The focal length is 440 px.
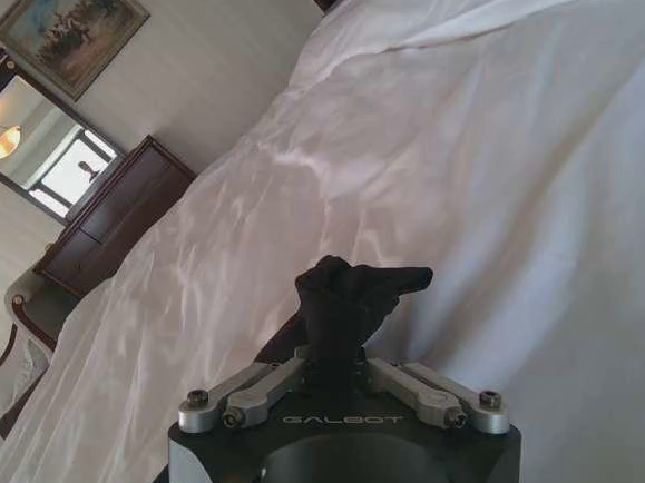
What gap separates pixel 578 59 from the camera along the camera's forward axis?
311mm

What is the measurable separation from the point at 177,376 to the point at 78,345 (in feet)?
2.290

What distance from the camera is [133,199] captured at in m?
2.814

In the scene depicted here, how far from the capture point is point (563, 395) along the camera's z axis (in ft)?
0.619

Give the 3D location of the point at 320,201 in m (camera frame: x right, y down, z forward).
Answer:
(-0.003, -0.047, 0.530)

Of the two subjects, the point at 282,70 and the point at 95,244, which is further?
the point at 282,70

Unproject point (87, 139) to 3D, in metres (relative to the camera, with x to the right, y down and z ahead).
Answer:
(-1.664, -0.722, 3.042)

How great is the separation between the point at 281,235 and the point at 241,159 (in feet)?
2.262

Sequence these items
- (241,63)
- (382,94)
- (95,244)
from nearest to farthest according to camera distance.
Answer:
(382,94) → (95,244) → (241,63)

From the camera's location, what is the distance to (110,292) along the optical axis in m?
1.238

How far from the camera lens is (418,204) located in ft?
1.155

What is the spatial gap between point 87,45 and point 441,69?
3197 millimetres

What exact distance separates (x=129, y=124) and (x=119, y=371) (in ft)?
9.590

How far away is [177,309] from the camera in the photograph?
63.9cm

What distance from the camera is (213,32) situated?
316.3 centimetres

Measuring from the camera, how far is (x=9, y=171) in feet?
9.624

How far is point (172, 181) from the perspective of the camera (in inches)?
112.66

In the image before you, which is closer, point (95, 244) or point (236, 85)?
point (95, 244)

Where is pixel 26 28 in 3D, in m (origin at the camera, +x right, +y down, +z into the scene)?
(-1.933, -1.394, 2.801)

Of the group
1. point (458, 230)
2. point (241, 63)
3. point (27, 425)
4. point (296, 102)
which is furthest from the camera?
point (241, 63)

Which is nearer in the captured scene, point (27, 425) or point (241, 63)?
point (27, 425)

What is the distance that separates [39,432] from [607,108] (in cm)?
90.7

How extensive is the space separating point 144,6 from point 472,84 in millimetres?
3281
